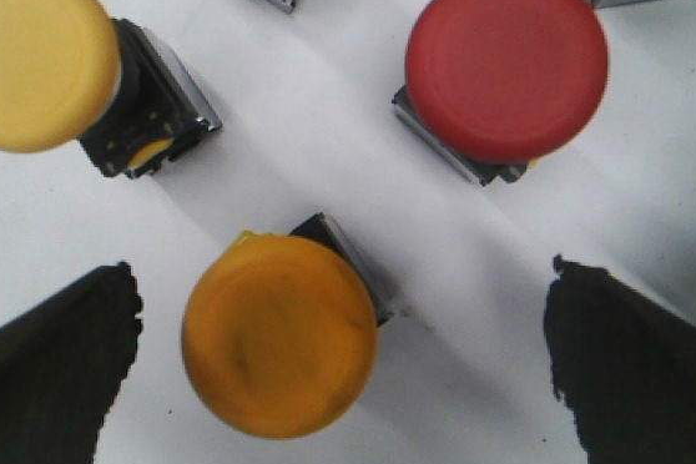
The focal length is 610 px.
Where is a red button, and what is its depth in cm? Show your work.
Position in the image: (507, 59)
Opposite edges: (406, 65), (608, 65)
Span in pixels = 608 - 406 = 202 px
True span ≈ 3.8 cm
Depth = focal length * true span / span in pixels = 610 * 3.8 / 202 = 11.5 cm
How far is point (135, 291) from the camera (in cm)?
10.6
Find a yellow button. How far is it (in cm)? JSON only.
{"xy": [33, 53], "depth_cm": 12.4}
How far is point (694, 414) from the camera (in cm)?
7.0
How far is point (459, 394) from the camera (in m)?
0.183
